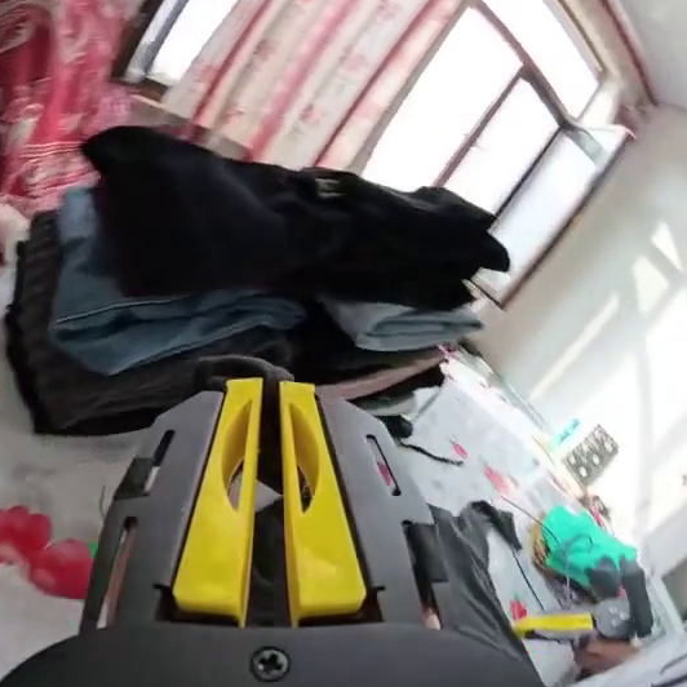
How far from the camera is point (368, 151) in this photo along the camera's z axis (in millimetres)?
1577

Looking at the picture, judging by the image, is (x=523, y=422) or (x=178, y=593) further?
(x=523, y=422)

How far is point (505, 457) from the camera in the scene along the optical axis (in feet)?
4.857

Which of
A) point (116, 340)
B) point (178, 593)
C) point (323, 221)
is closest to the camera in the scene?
point (178, 593)

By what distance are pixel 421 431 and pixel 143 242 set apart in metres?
1.006

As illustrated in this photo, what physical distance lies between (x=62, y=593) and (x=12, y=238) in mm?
749

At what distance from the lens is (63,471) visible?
36.8 centimetres

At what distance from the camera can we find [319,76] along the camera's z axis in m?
1.396

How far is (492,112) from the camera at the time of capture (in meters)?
2.174

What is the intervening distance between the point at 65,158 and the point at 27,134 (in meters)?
0.287

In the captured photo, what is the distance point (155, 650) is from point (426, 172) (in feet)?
8.697

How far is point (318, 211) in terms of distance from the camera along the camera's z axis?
46.9 centimetres

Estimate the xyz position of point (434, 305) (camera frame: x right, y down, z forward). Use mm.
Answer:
(160, -68, 634)

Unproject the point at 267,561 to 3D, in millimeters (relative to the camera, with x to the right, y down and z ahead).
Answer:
(-98, 305, 444)

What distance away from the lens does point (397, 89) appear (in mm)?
1454

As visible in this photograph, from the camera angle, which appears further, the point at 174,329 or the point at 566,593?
the point at 566,593

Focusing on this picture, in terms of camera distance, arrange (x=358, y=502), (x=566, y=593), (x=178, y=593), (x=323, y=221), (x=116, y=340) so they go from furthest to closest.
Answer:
(x=566, y=593) > (x=323, y=221) > (x=116, y=340) > (x=358, y=502) > (x=178, y=593)

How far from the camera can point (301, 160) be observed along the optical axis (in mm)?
1594

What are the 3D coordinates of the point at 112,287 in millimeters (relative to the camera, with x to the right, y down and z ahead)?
(-262, -71, 362)

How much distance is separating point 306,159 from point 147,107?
32.72 inches

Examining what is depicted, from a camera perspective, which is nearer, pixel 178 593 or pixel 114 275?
pixel 178 593

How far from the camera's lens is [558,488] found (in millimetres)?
1656

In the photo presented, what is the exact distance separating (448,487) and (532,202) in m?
2.465
